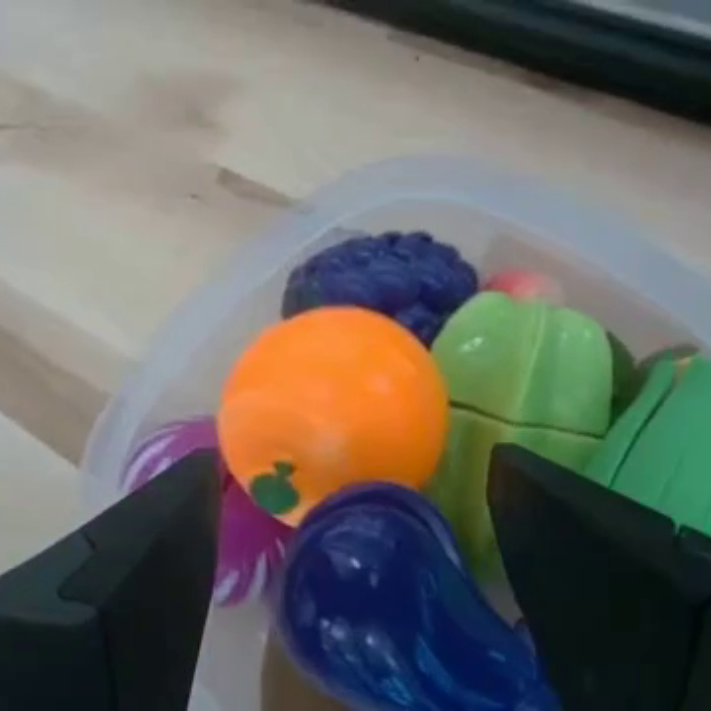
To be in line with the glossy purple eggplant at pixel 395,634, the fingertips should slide 0.007 m right.
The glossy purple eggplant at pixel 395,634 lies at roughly 0.112 m from the camera.
